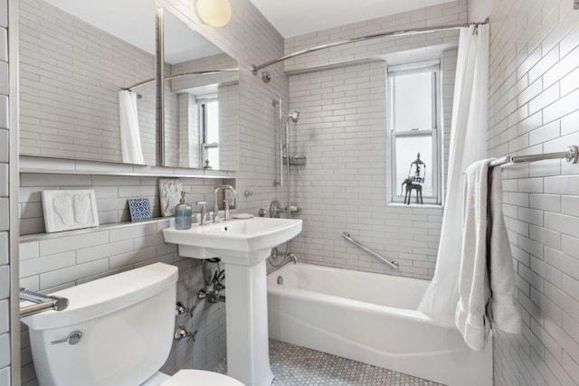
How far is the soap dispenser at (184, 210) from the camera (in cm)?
150.2
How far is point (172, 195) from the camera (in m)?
1.63
